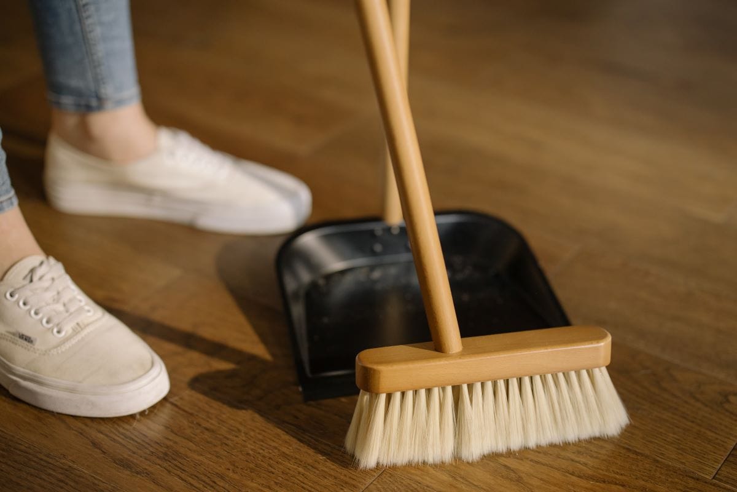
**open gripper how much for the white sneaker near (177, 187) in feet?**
roughly 0.3 feet

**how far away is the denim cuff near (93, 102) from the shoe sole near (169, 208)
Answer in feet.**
roughly 0.5 feet

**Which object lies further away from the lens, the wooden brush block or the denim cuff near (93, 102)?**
the denim cuff

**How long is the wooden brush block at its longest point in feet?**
roughly 0.7 feet

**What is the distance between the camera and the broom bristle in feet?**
roughly 3.3 feet

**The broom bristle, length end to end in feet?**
roughly 0.7 feet

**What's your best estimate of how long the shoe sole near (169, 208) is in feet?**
roughly 0.9 feet

